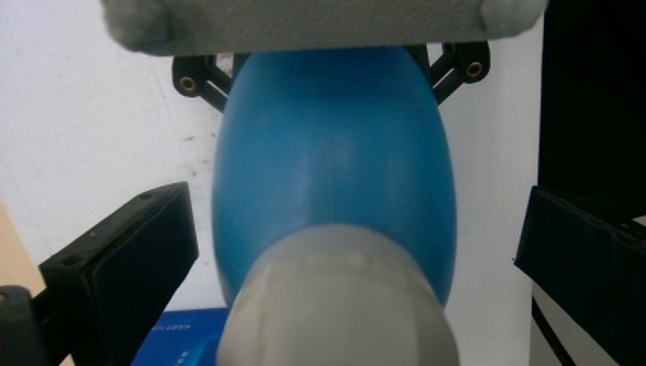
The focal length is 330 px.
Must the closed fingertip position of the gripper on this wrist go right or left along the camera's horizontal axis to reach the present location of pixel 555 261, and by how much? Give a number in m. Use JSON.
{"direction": "right", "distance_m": 0.046}

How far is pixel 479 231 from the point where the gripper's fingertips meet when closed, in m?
0.224

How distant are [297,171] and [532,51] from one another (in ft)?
0.813

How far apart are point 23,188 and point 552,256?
0.422 meters

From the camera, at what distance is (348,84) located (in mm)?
72

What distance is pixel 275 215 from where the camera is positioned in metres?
0.084

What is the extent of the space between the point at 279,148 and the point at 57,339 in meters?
0.058

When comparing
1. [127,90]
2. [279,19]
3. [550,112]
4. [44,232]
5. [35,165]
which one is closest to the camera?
[279,19]

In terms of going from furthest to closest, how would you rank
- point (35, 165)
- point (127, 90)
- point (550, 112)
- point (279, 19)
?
point (550, 112), point (35, 165), point (127, 90), point (279, 19)

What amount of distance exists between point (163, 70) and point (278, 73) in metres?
0.235

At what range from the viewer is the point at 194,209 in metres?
0.310

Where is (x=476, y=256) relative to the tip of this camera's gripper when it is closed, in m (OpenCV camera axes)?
(0.131, 0.061, 0.188)

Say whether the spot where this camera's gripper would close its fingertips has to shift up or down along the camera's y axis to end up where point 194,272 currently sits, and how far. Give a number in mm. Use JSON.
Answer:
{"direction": "down", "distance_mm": 84}

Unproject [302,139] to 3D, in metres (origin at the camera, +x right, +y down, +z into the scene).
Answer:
(-0.004, -0.010, 0.075)

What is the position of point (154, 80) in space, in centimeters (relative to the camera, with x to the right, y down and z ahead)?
(-13.9, -8.5, 27.3)

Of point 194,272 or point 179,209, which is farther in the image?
point 194,272

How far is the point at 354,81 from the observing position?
0.238ft

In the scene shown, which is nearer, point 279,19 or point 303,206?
point 279,19

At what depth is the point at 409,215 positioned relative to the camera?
0.227ft

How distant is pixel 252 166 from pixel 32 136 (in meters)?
0.328

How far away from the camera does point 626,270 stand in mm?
63

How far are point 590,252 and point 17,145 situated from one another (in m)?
0.417

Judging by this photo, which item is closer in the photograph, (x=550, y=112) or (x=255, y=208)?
(x=255, y=208)

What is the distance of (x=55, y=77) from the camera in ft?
0.919

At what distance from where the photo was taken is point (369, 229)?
0.067 m

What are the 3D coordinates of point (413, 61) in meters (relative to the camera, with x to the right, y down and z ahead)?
(0.023, -0.030, 0.082)

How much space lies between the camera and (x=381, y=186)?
0.069 m
